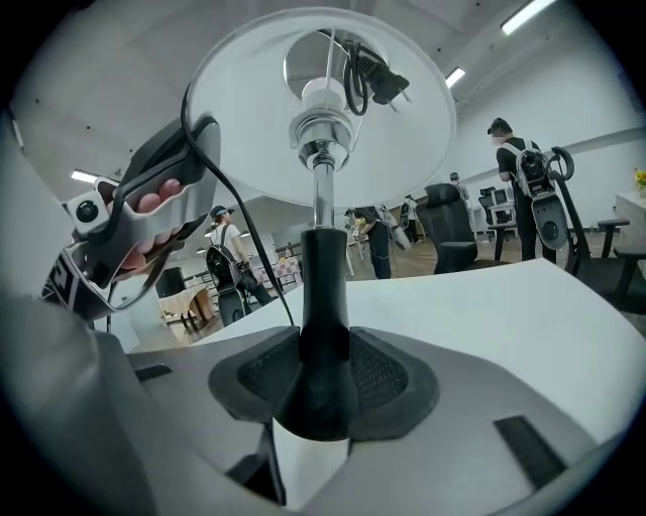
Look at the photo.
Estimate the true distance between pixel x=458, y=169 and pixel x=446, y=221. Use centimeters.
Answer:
344.9
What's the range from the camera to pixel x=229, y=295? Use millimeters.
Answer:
1415
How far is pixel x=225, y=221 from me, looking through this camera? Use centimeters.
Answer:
152.5
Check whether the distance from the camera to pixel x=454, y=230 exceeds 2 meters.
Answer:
no
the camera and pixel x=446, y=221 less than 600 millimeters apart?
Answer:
no
